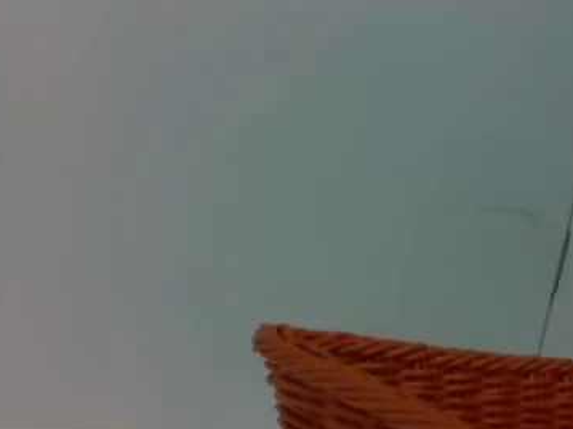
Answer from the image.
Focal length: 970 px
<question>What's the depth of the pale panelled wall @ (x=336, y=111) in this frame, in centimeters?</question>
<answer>53.0</answer>
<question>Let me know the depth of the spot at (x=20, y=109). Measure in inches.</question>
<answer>18.7</answer>
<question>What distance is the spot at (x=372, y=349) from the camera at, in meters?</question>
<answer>0.439</answer>
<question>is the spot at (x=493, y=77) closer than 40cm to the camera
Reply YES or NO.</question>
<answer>NO</answer>
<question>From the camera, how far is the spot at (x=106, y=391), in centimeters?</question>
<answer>52.1</answer>
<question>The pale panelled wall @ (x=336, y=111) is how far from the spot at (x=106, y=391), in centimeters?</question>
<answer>19.3</answer>
